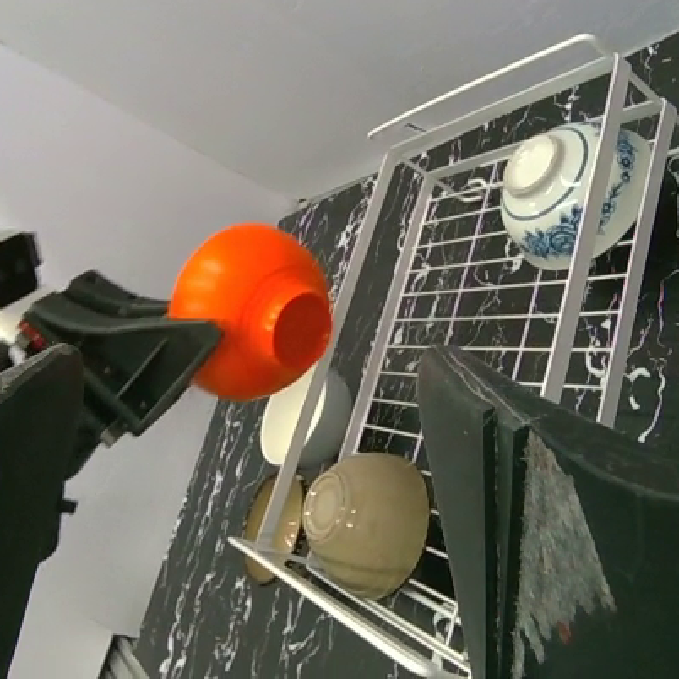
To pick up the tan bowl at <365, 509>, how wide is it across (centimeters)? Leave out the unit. 9.4
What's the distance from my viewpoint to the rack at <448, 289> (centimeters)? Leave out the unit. 66.7
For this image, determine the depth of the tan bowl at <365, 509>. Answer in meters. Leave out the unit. 0.487
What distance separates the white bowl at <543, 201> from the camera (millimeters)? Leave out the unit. 465
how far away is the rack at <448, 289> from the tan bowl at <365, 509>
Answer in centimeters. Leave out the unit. 26.1
